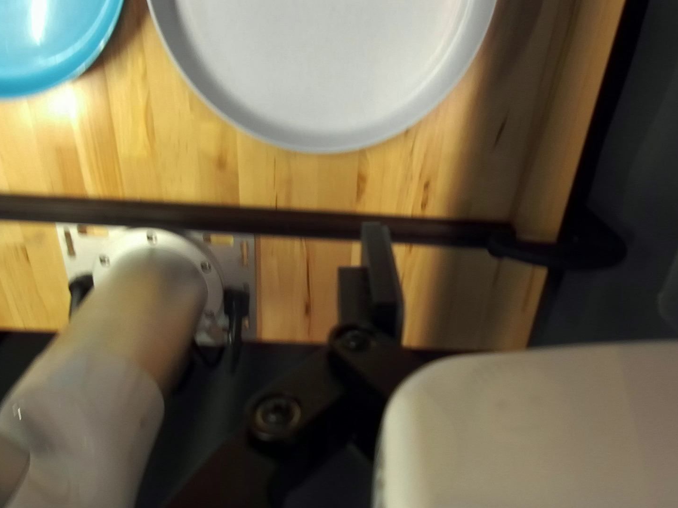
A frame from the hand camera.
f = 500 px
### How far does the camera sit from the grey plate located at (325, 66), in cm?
Roughly 39.4 centimeters.

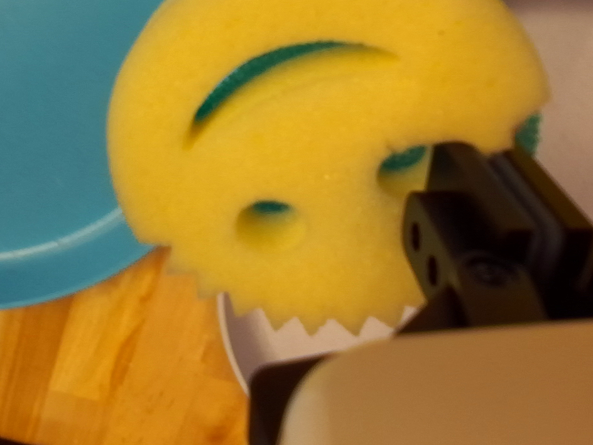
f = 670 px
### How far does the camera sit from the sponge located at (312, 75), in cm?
Roughly 13.9 centimeters.

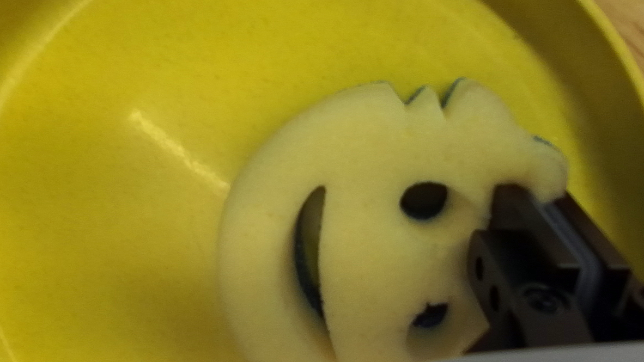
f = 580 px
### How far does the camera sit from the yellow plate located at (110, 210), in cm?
Roughly 20.4 centimeters.

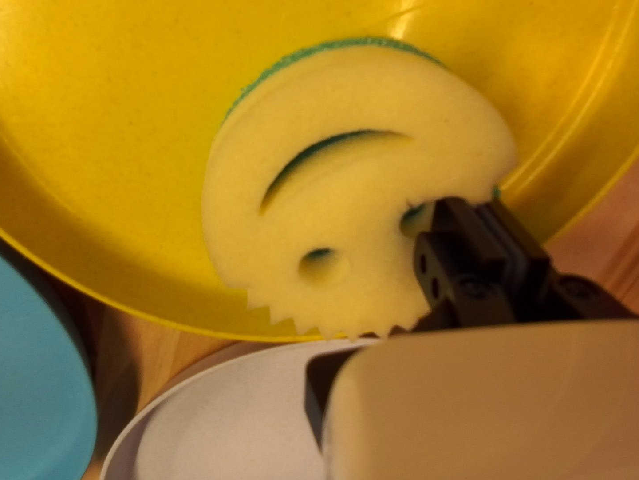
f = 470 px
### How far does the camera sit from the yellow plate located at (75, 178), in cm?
Roughly 17.0 centimeters.

